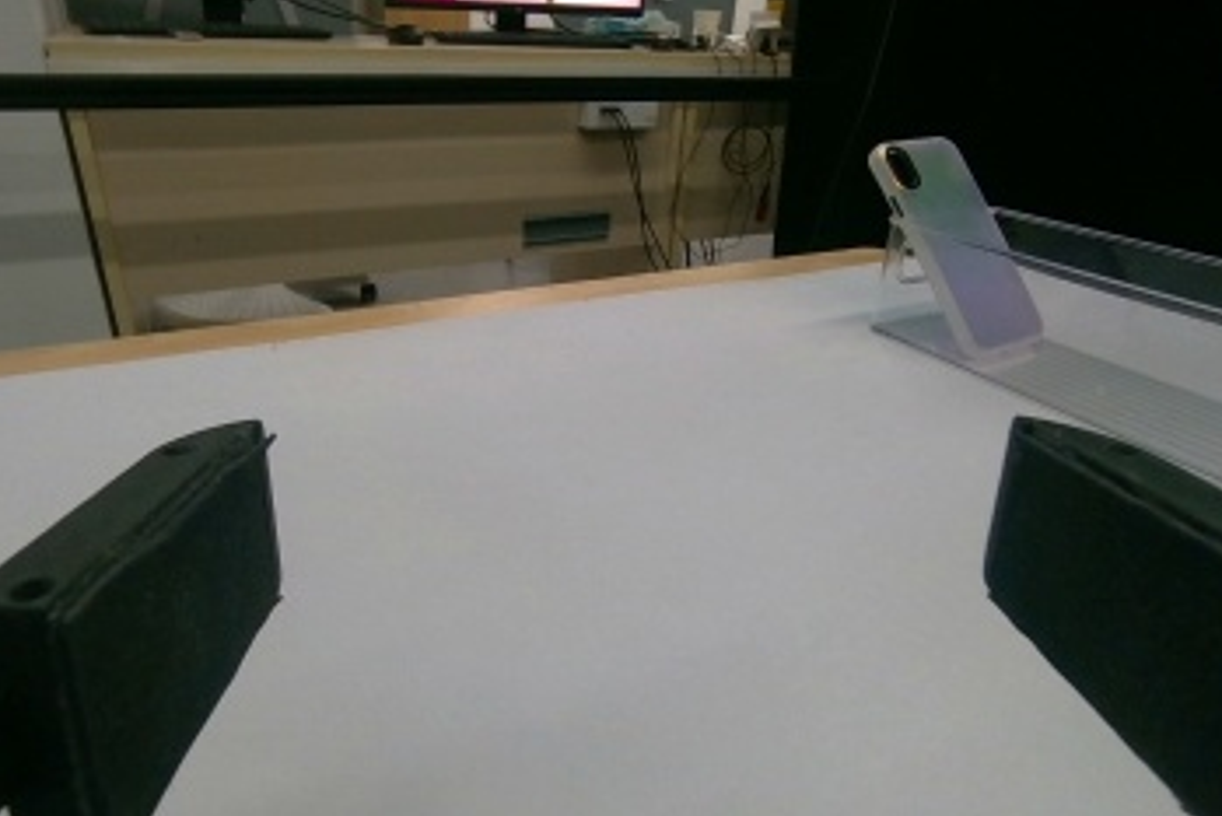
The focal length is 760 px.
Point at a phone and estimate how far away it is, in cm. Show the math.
Pixel: (929, 187)
Edges: (905, 142), (1012, 355)
Span in the image = √((1012 - 905)² + (355 - 142)²) = 238 px
Physical span ≈ 14.9 cm
Distance from the camera = focal length × physical span / span in the image = 760 × 14.9 / 238 = 47.6 cm
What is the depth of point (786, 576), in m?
0.269
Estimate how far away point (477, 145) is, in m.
1.465
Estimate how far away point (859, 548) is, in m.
0.285
